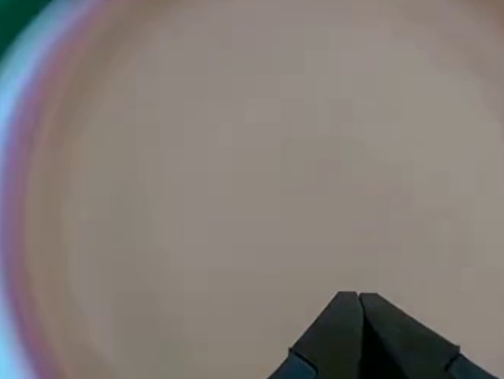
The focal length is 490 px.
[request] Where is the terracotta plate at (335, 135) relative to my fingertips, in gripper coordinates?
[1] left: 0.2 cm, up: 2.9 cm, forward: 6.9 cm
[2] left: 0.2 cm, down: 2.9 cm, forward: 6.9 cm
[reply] [1] left: 0.2 cm, up: 2.9 cm, forward: 6.9 cm
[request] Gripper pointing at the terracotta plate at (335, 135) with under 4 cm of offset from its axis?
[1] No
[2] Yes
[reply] [2] Yes
